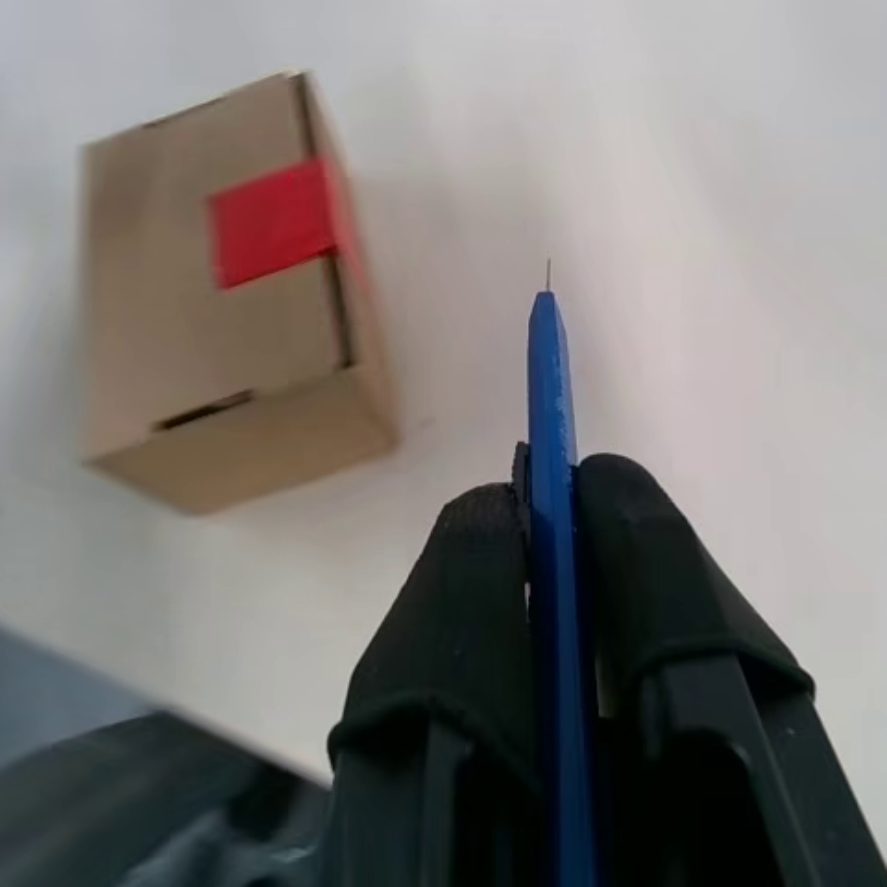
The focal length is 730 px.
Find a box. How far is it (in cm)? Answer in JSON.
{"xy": [235, 355], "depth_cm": 24.0}
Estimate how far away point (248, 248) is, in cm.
25.6
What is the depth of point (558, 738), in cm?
6.2
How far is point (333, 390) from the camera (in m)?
0.230
